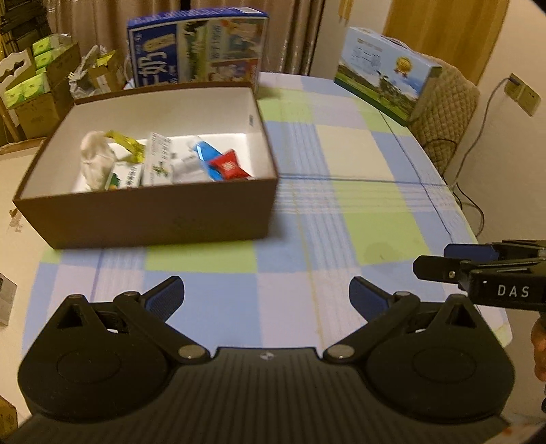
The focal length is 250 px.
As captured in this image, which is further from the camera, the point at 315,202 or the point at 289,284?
the point at 315,202

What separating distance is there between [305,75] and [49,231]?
162.3 centimetres

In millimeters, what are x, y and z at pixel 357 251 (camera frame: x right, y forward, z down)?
(134, 359, 51)

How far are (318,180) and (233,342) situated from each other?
0.987 feet

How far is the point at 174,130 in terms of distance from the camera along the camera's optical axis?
0.450 meters

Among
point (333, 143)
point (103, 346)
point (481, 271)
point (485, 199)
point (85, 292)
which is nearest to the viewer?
point (103, 346)

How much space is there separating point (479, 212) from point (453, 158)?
0.907 ft

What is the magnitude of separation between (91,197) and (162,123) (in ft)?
0.842

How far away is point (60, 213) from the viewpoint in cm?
23.3

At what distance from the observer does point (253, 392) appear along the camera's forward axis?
4.7 cm

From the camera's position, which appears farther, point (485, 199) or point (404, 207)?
point (485, 199)

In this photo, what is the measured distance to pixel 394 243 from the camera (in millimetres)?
376

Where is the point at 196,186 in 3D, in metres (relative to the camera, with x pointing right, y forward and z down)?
(-0.071, 0.247, -0.030)

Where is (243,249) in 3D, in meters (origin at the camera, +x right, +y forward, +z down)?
(-0.032, 0.340, 0.045)

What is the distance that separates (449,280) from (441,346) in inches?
5.30

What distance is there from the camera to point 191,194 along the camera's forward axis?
25.4 cm

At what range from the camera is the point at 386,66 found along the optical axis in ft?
1.806

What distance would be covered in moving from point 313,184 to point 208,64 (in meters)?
0.325

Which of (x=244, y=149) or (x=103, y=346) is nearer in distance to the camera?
(x=103, y=346)

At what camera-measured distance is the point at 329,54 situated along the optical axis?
3.666ft

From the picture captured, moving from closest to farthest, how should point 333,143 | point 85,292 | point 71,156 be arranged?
point 85,292 → point 71,156 → point 333,143

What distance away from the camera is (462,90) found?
66.3 cm

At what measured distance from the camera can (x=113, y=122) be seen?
39.8cm
